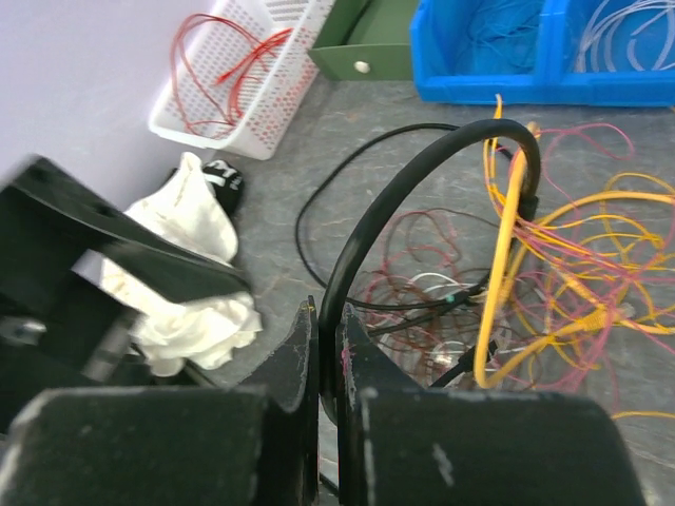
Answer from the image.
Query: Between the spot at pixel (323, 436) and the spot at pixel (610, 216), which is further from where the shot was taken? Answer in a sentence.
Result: The spot at pixel (610, 216), it's more distant.
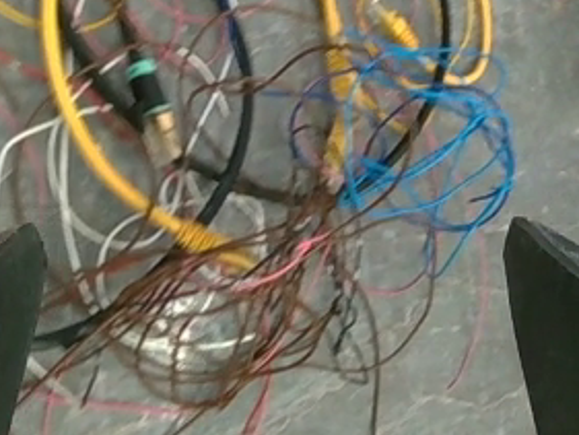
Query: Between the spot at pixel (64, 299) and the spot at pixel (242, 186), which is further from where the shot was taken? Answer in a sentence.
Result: The spot at pixel (242, 186), it's more distant.
